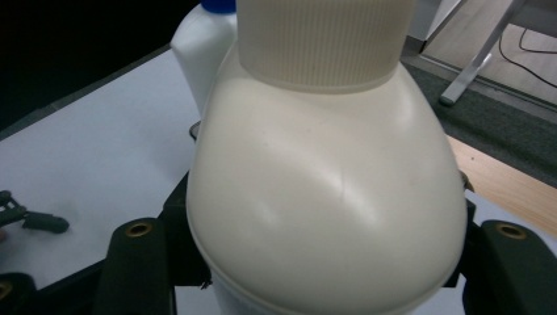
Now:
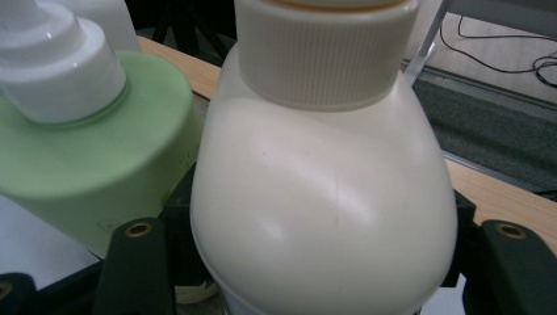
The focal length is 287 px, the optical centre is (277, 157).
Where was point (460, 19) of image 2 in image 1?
[523, 31]
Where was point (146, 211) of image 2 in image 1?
hidden
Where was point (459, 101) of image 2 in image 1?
[508, 115]
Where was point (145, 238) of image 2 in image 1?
on the gripper
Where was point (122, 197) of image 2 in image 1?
hidden
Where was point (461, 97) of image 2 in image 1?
[512, 111]
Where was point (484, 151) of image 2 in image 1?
[527, 167]
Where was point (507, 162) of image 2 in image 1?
[552, 180]
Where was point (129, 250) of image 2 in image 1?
on the gripper
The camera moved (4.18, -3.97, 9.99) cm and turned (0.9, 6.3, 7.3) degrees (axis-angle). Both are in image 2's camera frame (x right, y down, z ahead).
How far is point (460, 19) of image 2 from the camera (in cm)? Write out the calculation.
Match in image 1: (523, 31)
Lens distortion: small
Corrected for the turn = (523, 31) rotated by (-0.9, -6.3, -7.3) degrees = (456, 20)
Disparity in x = 456 − 460 = -4 px, too small to triangulate
Depth by eye ≈ 170.8 cm
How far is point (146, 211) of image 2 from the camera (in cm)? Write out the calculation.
Match in image 1: hidden, so can't triangulate
Depth by eye ≈ 10.1 cm
